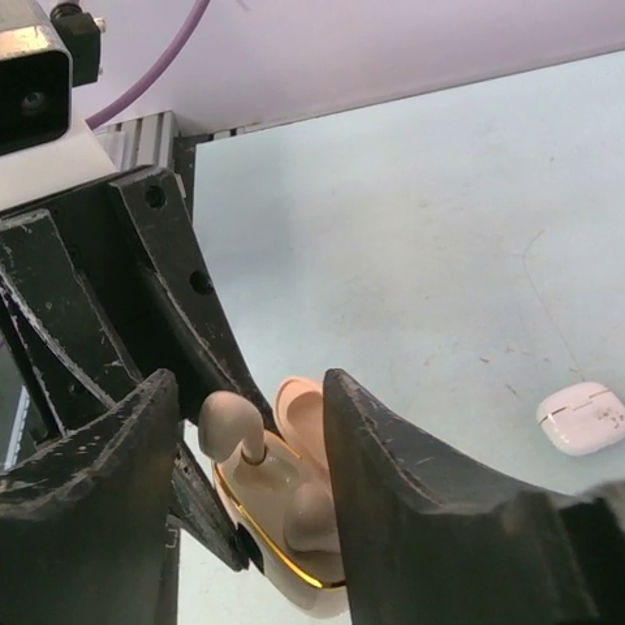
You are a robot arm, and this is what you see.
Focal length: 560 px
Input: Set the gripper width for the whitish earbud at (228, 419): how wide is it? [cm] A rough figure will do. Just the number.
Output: 2
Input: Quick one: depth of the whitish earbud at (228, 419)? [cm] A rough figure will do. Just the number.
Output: 15
